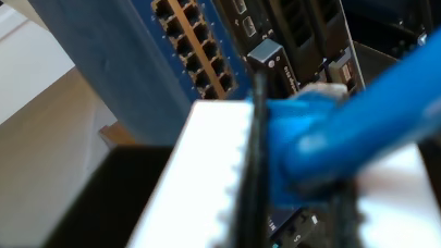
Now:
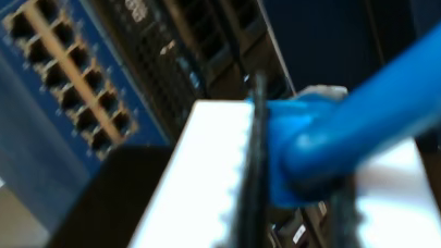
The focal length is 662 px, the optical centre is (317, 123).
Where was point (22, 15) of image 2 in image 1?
out of view
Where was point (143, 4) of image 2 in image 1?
out of view
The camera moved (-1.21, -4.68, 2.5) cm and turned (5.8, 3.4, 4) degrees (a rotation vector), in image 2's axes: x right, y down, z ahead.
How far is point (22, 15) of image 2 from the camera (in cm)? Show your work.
Match in image 1: out of view, so can't triangulate
Estimated depth ≈ 28.3 cm
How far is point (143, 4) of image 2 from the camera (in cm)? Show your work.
Match in image 1: out of view, so can't triangulate
Estimated depth ≈ 31.6 cm
